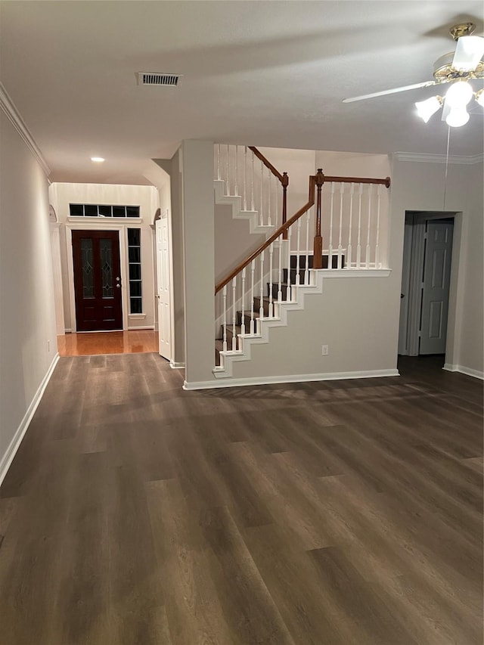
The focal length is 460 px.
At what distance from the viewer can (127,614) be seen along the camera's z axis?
1.92 meters

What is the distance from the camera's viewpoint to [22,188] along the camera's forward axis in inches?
168

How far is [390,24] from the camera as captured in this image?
2352mm

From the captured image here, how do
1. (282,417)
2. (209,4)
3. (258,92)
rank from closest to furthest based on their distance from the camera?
(209,4), (258,92), (282,417)

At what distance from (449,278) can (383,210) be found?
1.93 meters

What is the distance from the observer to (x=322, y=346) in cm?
548

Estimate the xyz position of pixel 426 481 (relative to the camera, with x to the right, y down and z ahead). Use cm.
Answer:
(123, 106, 306)

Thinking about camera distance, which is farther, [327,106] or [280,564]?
[327,106]

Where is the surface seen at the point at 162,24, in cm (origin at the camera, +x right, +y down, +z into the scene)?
(-40, -153, 235)

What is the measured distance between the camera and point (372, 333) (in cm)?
562

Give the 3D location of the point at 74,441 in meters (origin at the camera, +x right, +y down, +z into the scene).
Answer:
(-1.35, 0.96, 3.71)

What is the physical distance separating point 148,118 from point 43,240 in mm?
2476

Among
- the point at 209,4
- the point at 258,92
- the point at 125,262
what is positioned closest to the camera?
the point at 209,4

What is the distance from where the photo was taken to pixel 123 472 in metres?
3.18

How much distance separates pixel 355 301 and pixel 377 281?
36cm

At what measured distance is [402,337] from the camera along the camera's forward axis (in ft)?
22.8

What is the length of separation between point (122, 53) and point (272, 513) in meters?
2.82

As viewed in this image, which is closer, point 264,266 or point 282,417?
point 282,417

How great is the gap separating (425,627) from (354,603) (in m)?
0.29

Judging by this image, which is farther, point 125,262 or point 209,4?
point 125,262

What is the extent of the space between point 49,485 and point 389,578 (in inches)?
83.6

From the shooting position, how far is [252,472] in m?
3.16

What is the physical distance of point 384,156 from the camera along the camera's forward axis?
5.58 m
